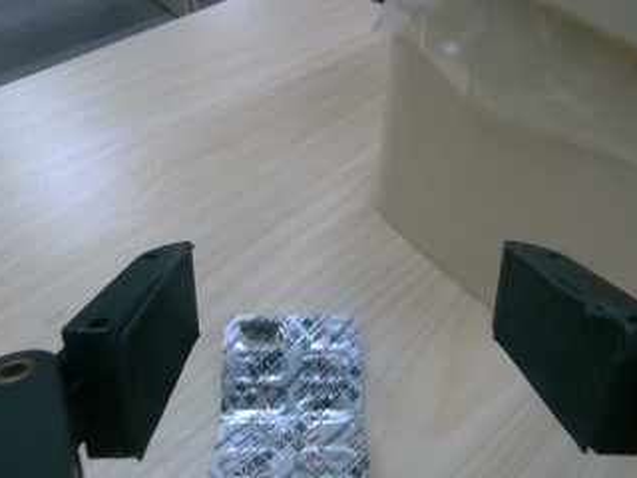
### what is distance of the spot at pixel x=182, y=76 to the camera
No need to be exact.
Depth: 12 in.

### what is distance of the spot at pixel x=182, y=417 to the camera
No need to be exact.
Depth: 7 in.

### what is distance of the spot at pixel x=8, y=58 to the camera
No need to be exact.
Depth: 56 in.

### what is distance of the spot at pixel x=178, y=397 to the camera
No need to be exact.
Depth: 7 in.

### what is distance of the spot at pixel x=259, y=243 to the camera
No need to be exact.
Depth: 9 in.

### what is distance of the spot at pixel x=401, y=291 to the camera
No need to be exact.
Depth: 8 in.

